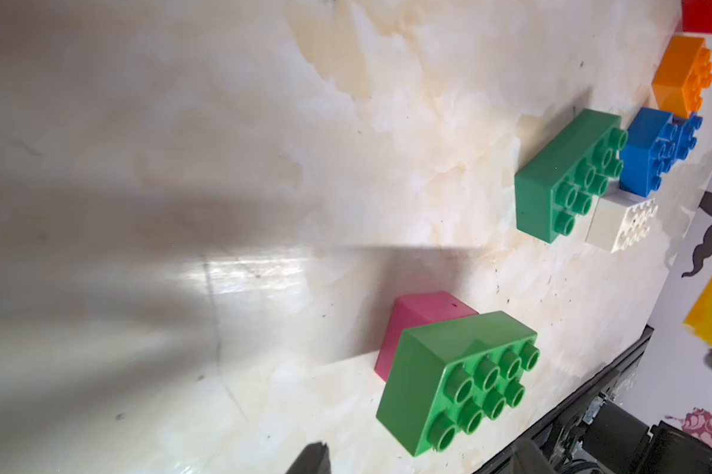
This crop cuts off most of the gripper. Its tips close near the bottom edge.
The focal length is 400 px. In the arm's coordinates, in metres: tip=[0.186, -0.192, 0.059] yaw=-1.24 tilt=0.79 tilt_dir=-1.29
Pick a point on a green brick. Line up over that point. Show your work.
Green brick: at (464, 361)
Where the gripper would land: (306, 359)
Gap right in the picture ≈ 0.031 m
Gap up in the picture ≈ 0.003 m
Picture right, in the arm's axes = (cos(yaw), sin(yaw)) = (cos(-1.24), sin(-1.24)) = (0.325, -0.946)
Picture up, in the arm's axes = (-sin(yaw), cos(yaw)) = (0.946, 0.325)
Move = gap right × picture right + gap up × picture up = 0.031 × (0.325, -0.946) + 0.003 × (0.946, 0.325) = (0.013, -0.028) m
Goal = tip + move = (0.186, -0.192) + (0.013, -0.028) = (0.199, -0.220) m
Distance to move = √(0.013² + (-0.028)²) = 0.031 m
Lined up before moving (within 0.02 m)? 0.031 ≥ 0.02, so no
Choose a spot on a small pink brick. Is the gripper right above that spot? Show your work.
Small pink brick: at (420, 309)
Where the gripper would land: (306, 359)
Gap right in the picture ≈ 0.040 m
Gap up in the picture ≈ 0.001 m
Picture right, in the arm's axes = (cos(yaw), sin(yaw)) = (cos(-1.24), sin(-1.24)) = (0.325, -0.946)
Picture up, in the arm's axes = (-sin(yaw), cos(yaw)) = (0.946, 0.325)
Move = gap right × picture right + gap up × picture up = 0.040 × (0.325, -0.946) + 0.001 × (0.946, 0.325) = (0.014, -0.038) m
Goal = tip + move = (0.186, -0.192) + (0.014, -0.038) = (0.200, -0.230) m
Distance to move = √(0.014² + (-0.038)²) = 0.040 m
Lined up (within 0.02 m)? 0.040 ≥ 0.02, so no
